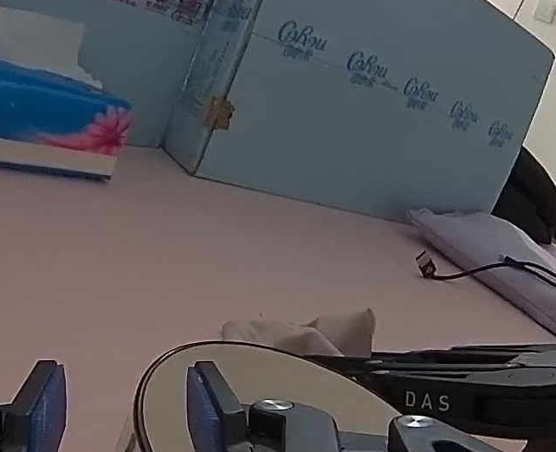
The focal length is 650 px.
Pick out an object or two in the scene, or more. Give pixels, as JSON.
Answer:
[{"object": "white bowl", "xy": [233, 377]}]

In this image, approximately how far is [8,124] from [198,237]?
0.512 feet

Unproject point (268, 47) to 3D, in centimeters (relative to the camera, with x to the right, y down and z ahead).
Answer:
(-0.5, -16.0, 56.9)

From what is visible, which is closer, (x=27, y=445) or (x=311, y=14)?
(x=27, y=445)

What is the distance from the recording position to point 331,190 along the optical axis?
2.266ft

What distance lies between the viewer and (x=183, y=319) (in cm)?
34.1

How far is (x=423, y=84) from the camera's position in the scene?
0.695 meters

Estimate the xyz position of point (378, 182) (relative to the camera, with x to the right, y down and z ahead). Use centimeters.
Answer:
(11.4, -4.9, 72.5)

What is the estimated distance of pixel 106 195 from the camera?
1.524 feet

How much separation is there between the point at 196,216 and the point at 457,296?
0.270m

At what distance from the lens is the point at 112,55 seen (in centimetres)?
54.7

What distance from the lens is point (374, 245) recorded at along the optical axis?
642mm

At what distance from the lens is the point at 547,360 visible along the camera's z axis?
0.262m

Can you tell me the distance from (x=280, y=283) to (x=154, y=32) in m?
0.269

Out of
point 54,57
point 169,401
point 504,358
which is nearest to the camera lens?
point 169,401

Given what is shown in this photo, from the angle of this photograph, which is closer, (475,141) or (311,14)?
(311,14)

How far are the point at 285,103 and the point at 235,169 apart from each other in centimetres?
7.9

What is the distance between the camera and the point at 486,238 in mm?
731
